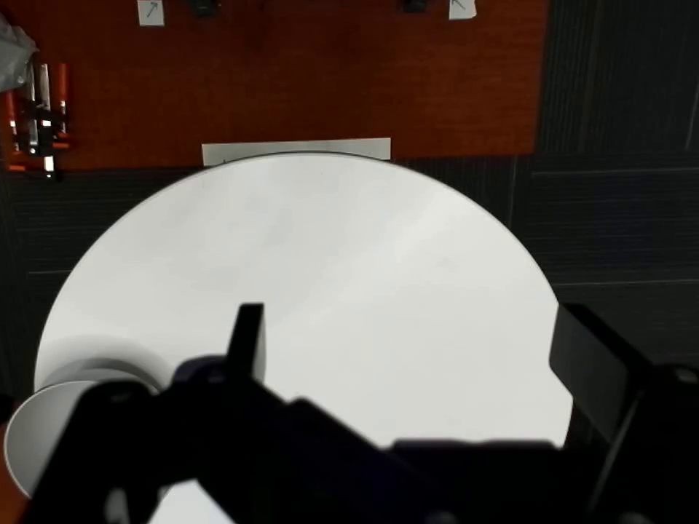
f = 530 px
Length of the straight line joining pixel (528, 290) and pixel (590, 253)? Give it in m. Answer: 0.93
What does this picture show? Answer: A robot gripper's dark fingers are seen above a round white surface, with a white round container at the lower left and a reddish-brown wooden surface beyond it.
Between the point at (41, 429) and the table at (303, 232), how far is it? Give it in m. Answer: 0.34
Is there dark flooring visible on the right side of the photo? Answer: Yes, it is.
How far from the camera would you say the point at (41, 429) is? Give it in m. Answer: 0.53
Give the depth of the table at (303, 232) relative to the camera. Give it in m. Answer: 0.54
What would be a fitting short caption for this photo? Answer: Gripper over a round white surface
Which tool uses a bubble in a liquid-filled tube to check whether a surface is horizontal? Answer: A spirit level
